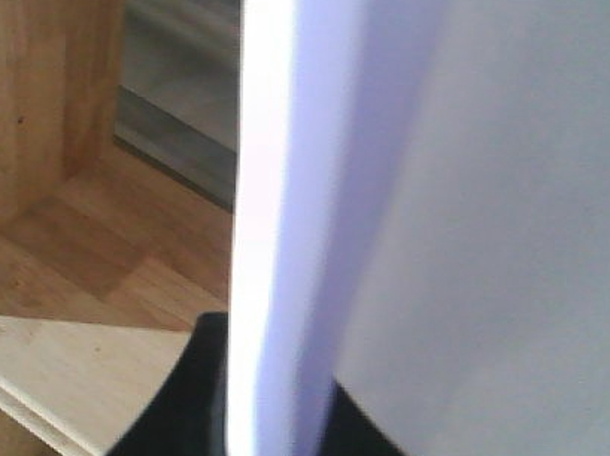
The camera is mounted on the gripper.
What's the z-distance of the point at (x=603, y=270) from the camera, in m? 0.300m
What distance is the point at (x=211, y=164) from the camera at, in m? 0.874m
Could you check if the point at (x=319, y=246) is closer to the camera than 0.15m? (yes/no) Yes
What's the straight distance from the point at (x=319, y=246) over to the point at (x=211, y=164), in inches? 31.9in
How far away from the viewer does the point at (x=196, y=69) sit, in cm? 82.5cm
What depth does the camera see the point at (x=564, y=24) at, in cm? 25.6cm
